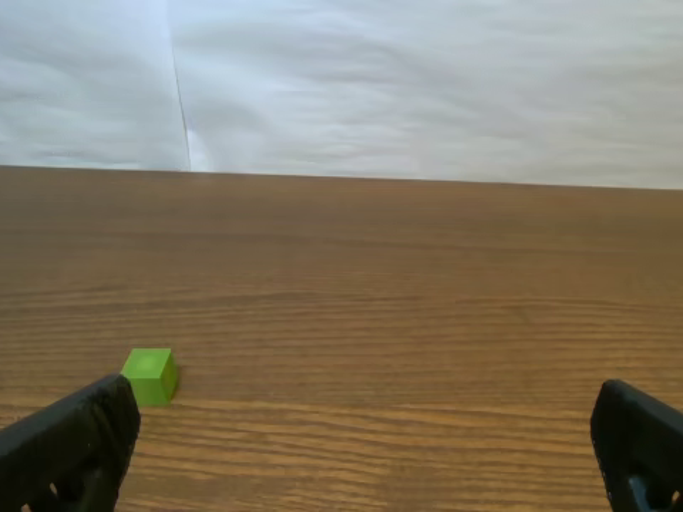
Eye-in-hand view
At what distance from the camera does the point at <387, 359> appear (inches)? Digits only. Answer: 13.6
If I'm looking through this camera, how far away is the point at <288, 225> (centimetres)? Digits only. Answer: 52.0
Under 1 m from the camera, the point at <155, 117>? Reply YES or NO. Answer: YES
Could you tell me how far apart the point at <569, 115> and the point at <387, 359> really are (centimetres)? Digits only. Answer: 42.3
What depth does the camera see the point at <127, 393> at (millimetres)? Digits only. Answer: 97
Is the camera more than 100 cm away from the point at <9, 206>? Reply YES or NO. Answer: NO
